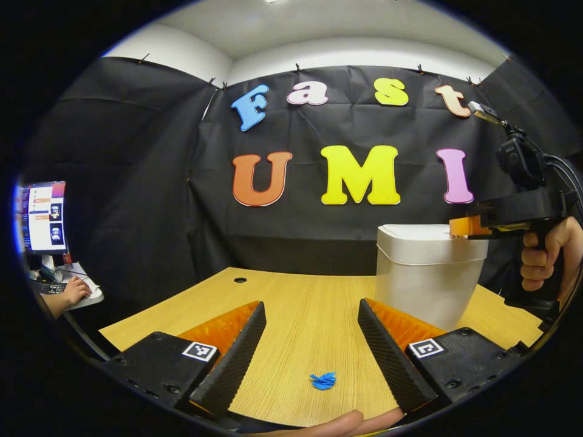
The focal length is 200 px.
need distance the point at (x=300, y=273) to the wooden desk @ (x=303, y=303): 26.1 cm.
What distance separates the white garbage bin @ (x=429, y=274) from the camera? 21.8 cm.
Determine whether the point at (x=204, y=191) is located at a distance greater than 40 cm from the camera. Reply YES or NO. YES.
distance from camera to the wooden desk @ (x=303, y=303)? 51.2 cm.
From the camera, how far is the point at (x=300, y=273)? 77.2 cm.
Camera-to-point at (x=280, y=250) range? 78.9 cm.
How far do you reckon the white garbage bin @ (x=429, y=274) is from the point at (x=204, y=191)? 93.1 cm.
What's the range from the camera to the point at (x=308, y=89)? 81.2 cm.
